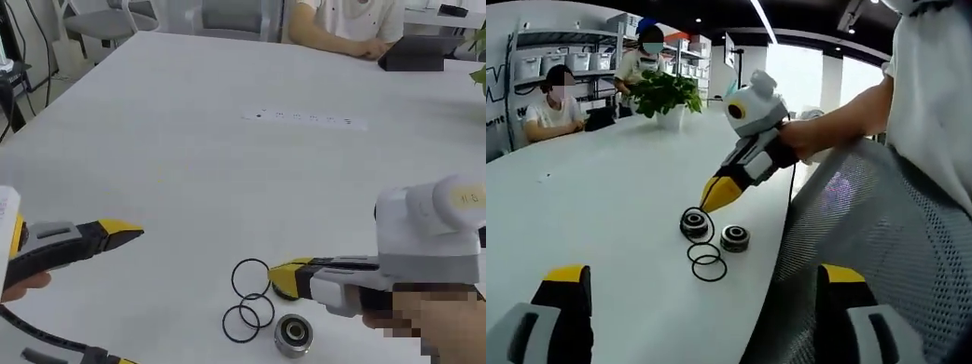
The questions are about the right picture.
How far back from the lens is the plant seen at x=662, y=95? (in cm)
Approximately 81.3cm
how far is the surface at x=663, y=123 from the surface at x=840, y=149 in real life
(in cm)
Approximately 83.1cm
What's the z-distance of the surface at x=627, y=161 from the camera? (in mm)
Approximately 515mm
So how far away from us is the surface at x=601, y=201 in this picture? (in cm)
Approximately 32.7cm
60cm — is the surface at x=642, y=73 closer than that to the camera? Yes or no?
No
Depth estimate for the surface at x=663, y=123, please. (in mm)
Approximately 913mm
